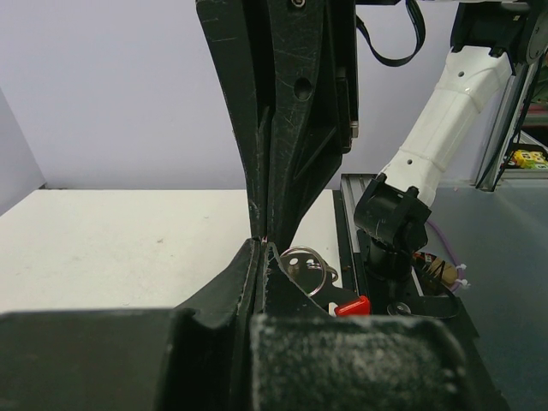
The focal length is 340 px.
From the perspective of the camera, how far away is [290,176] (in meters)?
0.159

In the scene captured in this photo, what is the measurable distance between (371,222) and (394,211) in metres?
0.035

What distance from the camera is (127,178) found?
815mm

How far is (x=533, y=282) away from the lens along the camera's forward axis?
1.591 ft

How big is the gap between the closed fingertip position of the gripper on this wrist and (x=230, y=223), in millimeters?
501

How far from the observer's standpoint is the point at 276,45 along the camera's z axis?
5.65 inches

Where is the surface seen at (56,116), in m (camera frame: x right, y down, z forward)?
(-0.480, -0.208, 0.742)

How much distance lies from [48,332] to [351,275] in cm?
51.2

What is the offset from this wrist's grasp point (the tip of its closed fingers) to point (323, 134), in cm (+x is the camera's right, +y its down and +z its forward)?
(3.2, -5.7, 3.1)

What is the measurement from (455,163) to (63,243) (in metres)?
0.795

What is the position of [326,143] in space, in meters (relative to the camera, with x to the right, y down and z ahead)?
(0.029, -0.035, 0.181)

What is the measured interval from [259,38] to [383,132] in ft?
2.013

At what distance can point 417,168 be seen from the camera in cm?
40.9

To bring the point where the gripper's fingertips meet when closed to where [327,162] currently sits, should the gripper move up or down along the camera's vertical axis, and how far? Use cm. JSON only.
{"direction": "up", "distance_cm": 4.4}

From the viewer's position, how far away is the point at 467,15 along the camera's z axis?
0.398 meters

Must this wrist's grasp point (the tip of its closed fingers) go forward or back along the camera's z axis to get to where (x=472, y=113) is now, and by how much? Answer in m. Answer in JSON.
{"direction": "forward", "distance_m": 0.252}

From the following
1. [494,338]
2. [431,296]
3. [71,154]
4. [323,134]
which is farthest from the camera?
[71,154]

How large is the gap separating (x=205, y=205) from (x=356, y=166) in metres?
0.344

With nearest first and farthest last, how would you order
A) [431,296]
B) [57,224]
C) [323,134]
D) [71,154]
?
[323,134] < [431,296] < [57,224] < [71,154]

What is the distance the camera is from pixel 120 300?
49.4 cm

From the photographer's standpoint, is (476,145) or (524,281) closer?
(524,281)

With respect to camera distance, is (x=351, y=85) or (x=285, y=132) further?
(x=351, y=85)

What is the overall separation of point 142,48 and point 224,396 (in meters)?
0.727

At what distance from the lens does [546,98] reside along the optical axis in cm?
110.3

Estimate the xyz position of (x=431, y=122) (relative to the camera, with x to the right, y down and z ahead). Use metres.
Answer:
(0.196, -0.108, 0.412)

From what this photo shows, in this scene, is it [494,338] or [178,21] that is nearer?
[494,338]

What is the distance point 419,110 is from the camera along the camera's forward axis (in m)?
0.678
